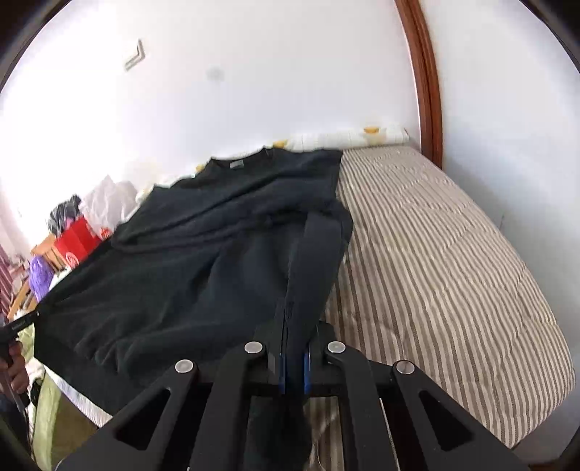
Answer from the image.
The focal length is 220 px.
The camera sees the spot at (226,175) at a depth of 53.9 cm.
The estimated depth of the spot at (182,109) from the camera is 51.6 cm.
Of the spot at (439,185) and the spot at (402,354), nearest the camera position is the spot at (402,354).
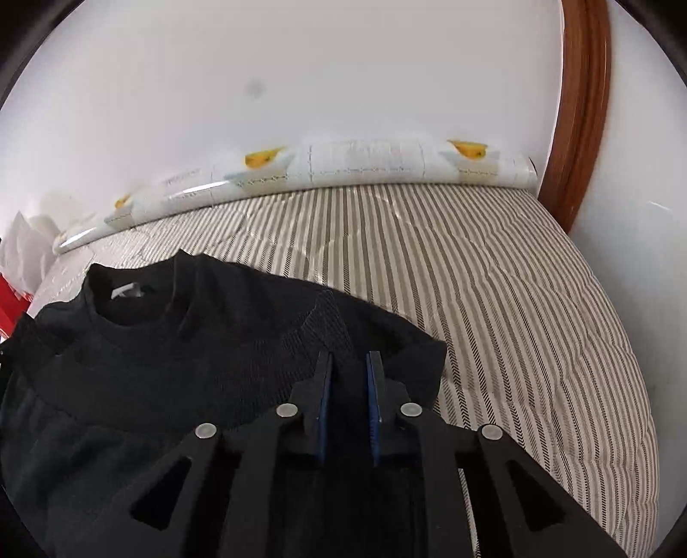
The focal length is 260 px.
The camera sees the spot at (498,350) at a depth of 14.4 cm.
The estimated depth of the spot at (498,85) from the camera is 20.6 cm.
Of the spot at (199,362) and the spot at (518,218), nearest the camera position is the spot at (199,362).
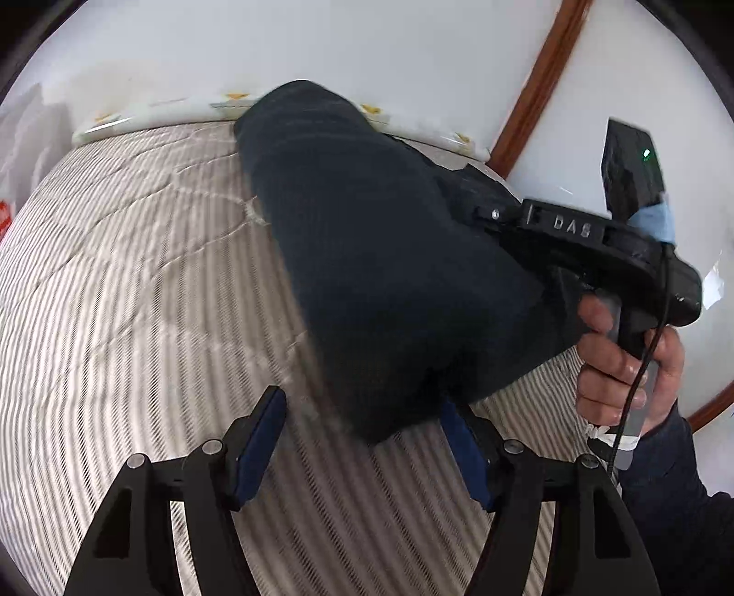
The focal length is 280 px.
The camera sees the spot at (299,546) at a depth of 8.3 cm.
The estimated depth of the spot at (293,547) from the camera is 8.3 cm.
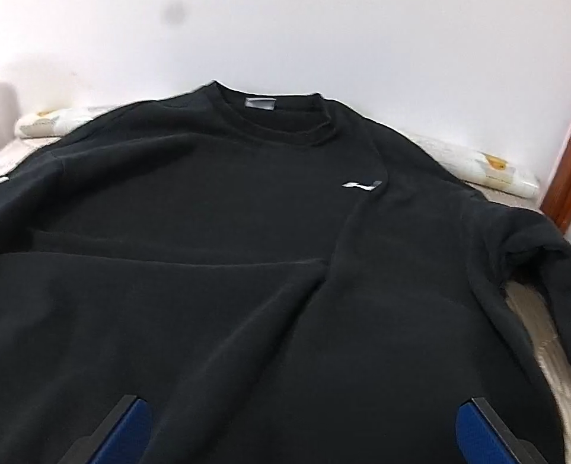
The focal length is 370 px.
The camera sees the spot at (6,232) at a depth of 25.6 cm.
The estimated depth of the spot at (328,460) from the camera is 15.4 cm.
